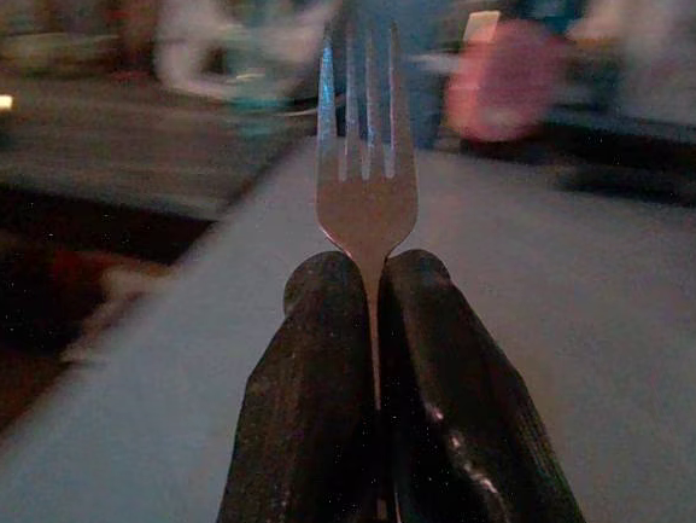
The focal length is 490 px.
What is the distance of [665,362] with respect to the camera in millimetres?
294

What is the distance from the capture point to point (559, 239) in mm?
444

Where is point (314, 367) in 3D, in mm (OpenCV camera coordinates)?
(-4, 14, 64)

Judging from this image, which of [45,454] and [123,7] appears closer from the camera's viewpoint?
[45,454]

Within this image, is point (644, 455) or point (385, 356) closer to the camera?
point (385, 356)

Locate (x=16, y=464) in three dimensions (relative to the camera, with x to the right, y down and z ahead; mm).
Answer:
(-130, 80, 190)

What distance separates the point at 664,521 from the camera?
7.88 inches

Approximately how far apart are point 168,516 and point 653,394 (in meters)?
0.250

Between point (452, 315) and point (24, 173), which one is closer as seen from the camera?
point (452, 315)

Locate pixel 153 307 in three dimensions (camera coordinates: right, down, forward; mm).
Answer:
(-117, 27, 291)

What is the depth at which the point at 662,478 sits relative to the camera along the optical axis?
8.59 inches

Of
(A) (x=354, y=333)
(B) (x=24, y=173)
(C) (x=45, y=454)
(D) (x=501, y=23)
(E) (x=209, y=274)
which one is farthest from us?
(D) (x=501, y=23)

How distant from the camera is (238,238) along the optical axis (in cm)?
38.5

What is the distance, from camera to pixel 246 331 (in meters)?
0.280

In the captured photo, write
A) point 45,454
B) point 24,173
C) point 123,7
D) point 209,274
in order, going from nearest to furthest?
point 45,454 → point 209,274 → point 24,173 → point 123,7

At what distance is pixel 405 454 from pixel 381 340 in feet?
0.064

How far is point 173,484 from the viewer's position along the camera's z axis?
18.9 cm

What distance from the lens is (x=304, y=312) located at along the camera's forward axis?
0.243ft

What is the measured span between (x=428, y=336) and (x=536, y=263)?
35.8cm

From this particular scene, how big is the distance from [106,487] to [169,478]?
23 millimetres

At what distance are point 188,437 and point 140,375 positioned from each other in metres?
0.050

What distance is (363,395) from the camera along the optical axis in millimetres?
63

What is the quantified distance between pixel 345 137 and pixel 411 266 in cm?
4.6
